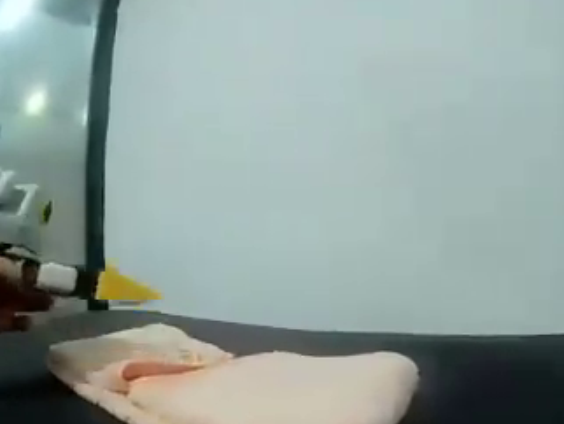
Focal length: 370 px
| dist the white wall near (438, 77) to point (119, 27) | 43 in. |
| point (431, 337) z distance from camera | 19 in. |
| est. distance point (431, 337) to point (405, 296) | 4 in. |
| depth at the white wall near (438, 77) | 22 in. |
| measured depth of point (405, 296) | 22 in. |
